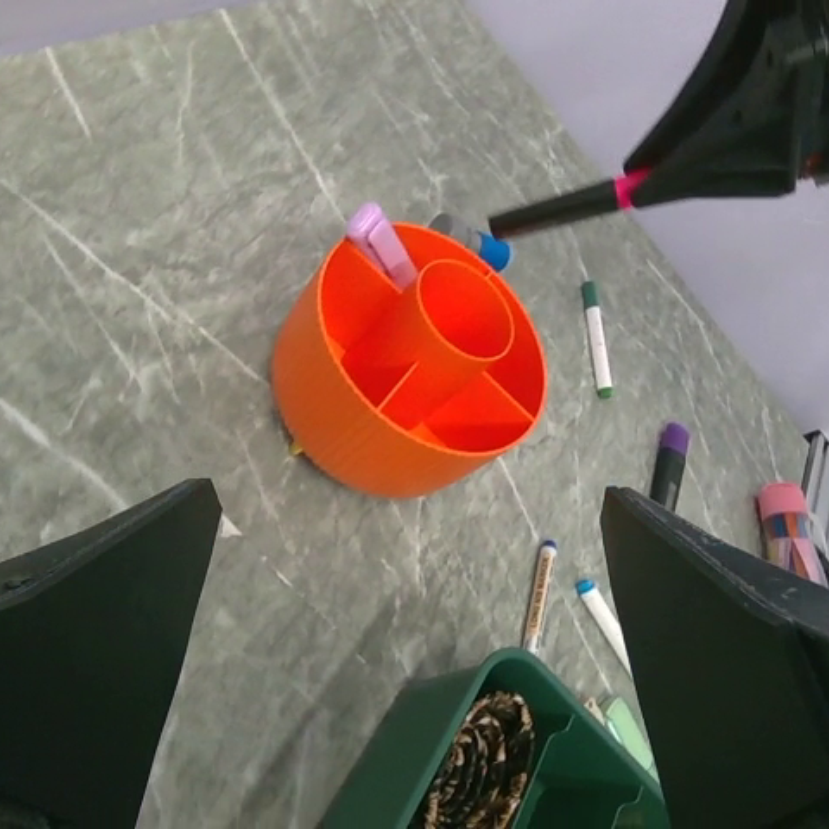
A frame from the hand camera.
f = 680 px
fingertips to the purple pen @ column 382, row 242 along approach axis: 9 in
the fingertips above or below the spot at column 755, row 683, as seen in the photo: above
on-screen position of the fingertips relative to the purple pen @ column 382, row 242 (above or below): below
